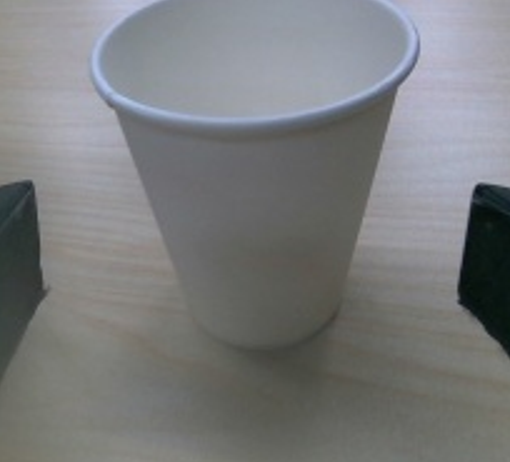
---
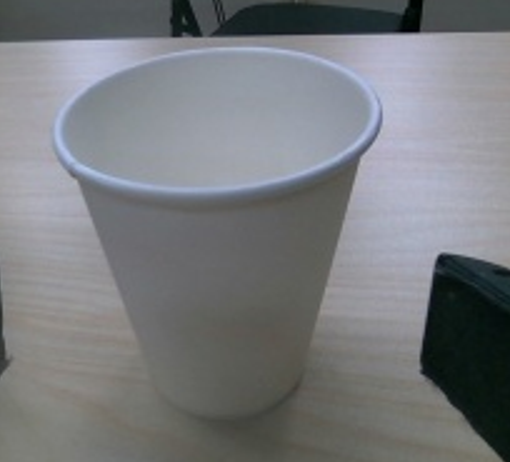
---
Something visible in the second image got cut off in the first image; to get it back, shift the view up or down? Up.
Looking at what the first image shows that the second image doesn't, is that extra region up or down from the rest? Down.
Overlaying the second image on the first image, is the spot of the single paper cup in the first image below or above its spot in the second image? Above.
